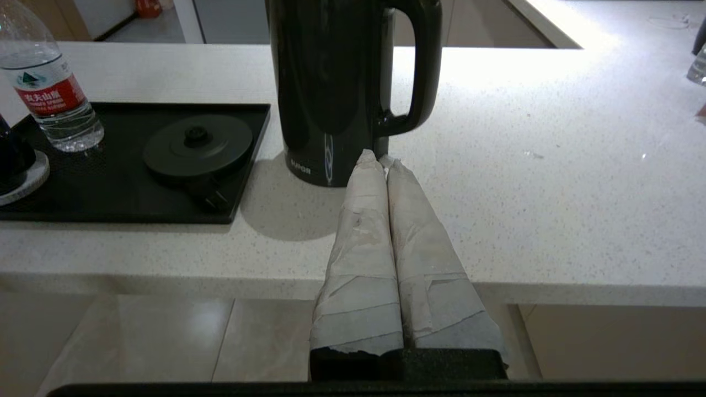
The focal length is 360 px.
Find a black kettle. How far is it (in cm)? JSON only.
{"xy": [329, 33], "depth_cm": 31.5}
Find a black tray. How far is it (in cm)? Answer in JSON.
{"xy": [101, 188], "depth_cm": 42.6}
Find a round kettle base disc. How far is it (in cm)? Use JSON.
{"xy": [37, 172], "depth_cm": 42.8}
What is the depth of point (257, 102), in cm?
57.0
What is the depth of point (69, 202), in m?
0.41
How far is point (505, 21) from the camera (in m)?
1.29
